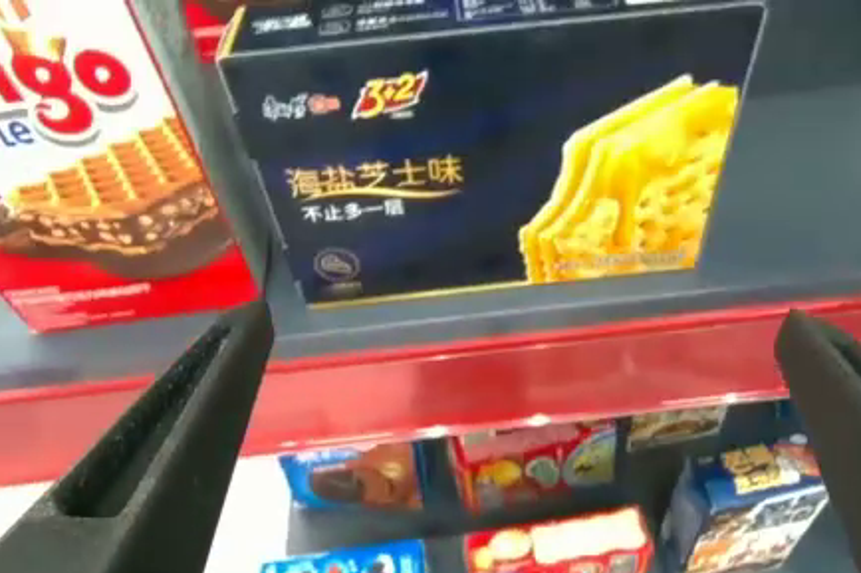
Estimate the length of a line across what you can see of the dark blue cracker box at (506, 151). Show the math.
Physical size ~ 14.6 cm
Edges: (246, 151), (723, 151)
Size in the image = 723 - 246 = 477 px
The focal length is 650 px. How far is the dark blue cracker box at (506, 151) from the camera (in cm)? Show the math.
Distance from the camera = focal length * physical size / size in the image = 650 * 14.6 / 477 = 19.9 cm
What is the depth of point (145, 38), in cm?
16.8
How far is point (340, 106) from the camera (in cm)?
18.2
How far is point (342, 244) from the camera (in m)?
0.219
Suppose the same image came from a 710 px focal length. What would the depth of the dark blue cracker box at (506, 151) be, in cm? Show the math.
Distance from the camera = focal length * physical size / size in the image = 710 * 14.6 / 477 = 21.7 cm
